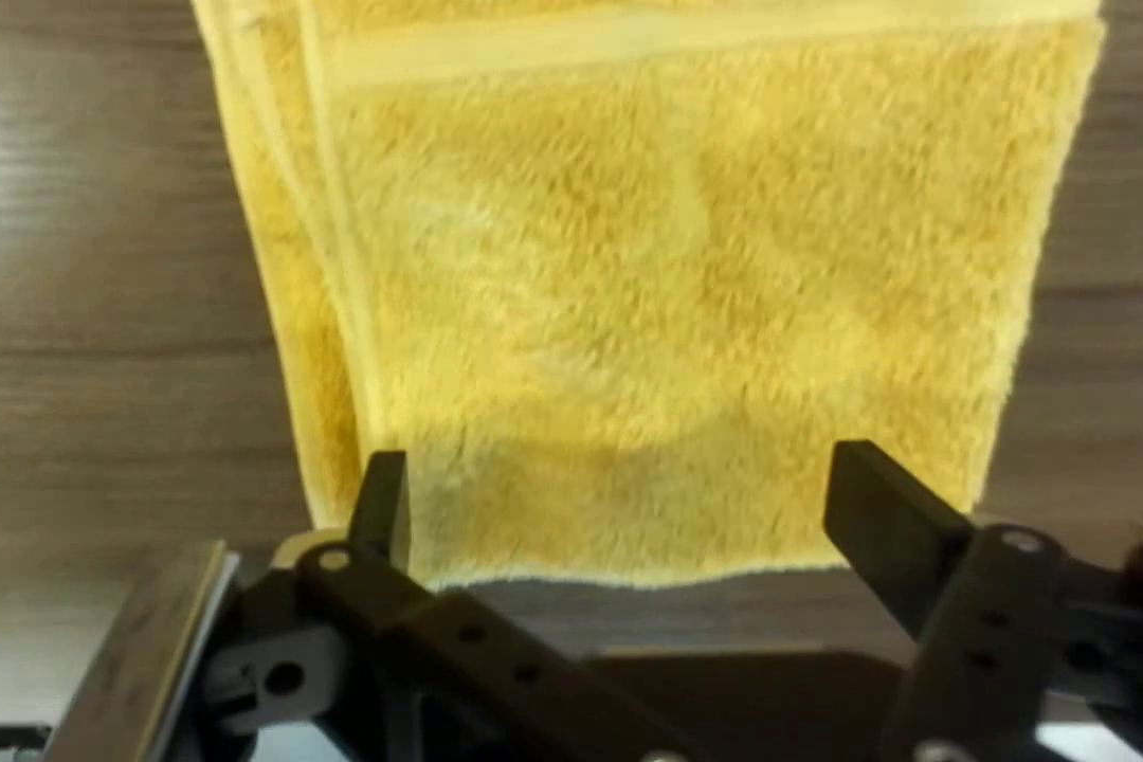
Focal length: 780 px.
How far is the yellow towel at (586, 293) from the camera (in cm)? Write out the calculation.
Real size ≈ 17.8 cm
Edges: (267, 293), (1029, 293)
Size in the image = 1029 − 267 = 762 px
Distance from the camera = focal length × real size / size in the image = 780 × 17.8 / 762 = 18.2 cm
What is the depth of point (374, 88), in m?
0.160
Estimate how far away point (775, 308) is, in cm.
18.1
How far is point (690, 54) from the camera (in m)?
0.159
